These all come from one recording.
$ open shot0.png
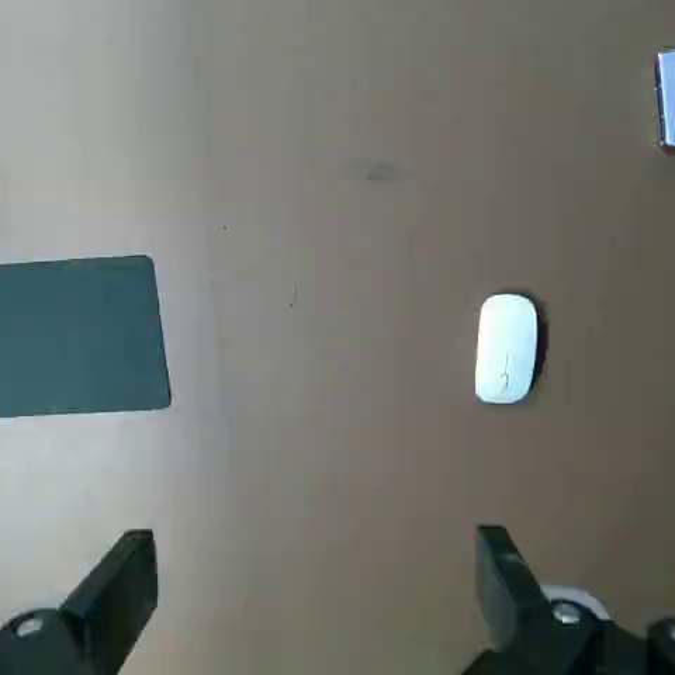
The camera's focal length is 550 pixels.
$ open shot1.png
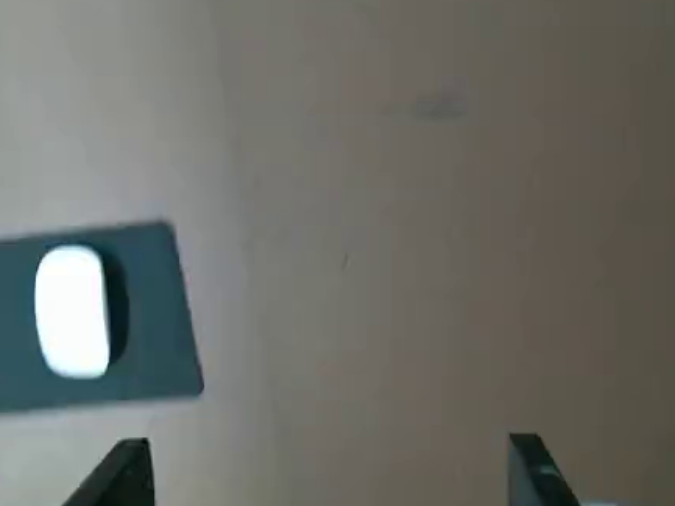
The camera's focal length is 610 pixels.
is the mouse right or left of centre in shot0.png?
right
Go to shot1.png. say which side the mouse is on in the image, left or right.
left
